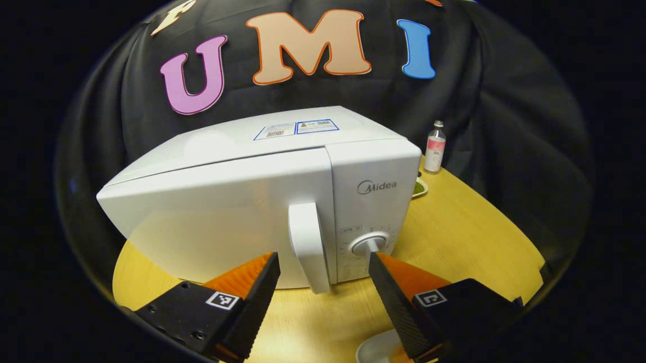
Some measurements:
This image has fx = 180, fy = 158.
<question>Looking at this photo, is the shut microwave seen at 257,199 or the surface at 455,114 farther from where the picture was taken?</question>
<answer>surface at 455,114</answer>
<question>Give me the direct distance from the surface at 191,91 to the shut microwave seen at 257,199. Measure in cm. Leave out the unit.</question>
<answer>56.8</answer>
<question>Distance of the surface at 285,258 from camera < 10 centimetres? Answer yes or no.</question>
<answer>no</answer>
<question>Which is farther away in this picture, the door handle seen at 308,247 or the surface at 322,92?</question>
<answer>surface at 322,92</answer>
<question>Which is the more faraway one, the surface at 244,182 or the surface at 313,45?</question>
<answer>surface at 313,45</answer>
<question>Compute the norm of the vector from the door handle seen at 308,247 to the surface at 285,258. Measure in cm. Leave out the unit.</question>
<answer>7.4</answer>
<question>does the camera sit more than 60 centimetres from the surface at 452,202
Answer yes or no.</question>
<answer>no</answer>
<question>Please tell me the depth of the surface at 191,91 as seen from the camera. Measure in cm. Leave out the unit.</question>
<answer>39.1</answer>
